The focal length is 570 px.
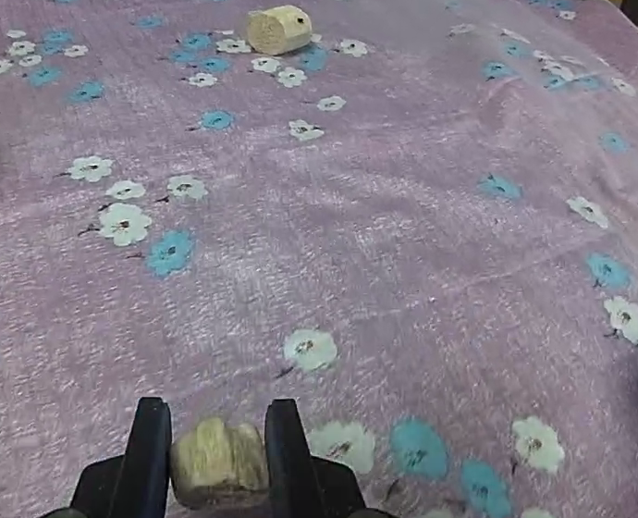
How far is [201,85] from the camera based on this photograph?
32.7cm

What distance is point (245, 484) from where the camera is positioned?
0.11 meters

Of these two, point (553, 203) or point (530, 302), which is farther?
point (553, 203)

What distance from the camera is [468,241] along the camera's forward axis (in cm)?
24.5

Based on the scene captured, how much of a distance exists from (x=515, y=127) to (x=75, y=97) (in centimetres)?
26.2

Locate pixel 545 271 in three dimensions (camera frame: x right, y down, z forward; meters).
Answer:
(0.100, 0.005, 0.236)

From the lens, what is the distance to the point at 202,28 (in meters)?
0.40

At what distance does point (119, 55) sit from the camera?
1.178 feet

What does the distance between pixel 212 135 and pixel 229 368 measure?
144 millimetres

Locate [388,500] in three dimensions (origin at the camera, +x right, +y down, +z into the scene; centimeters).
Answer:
(2.2, 6.9, 15.5)

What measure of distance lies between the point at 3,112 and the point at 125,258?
0.16 m

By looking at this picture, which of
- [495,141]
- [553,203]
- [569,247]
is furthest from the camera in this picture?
[495,141]

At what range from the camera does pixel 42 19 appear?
409 millimetres

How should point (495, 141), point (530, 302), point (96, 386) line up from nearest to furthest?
point (96, 386) → point (530, 302) → point (495, 141)

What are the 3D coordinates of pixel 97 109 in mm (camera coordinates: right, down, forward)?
(-124, -86, 299)

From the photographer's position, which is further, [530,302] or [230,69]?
[230,69]

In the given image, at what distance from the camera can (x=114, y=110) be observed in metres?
0.30

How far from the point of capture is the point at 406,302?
0.21m

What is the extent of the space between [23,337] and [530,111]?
29.2cm

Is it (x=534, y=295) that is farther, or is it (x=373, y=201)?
(x=373, y=201)

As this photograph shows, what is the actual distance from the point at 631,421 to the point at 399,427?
9.2 centimetres

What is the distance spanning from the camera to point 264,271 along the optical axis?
0.714 feet

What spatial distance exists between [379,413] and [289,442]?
0.256 ft
